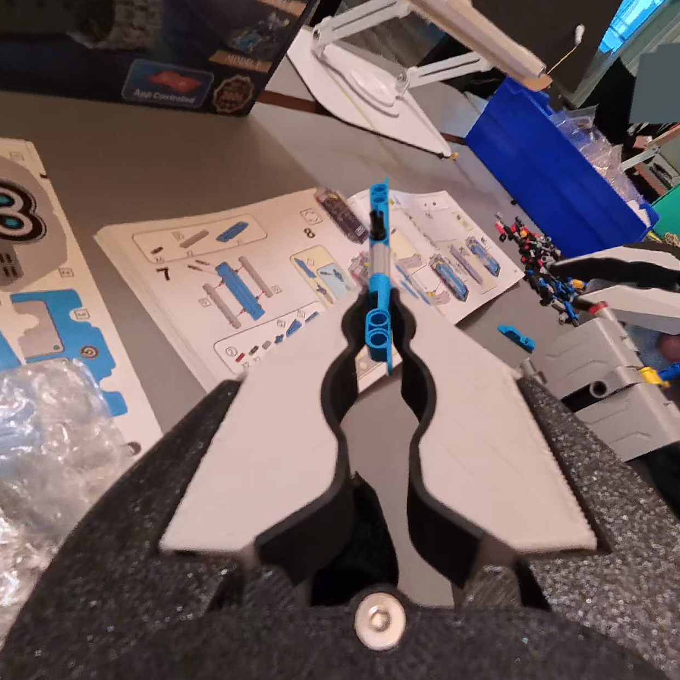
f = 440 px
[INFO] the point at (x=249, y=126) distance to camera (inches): 13.1
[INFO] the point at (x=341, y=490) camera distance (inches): 2.9
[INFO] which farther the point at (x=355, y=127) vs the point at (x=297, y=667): point at (x=355, y=127)
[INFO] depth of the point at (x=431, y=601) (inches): 7.5
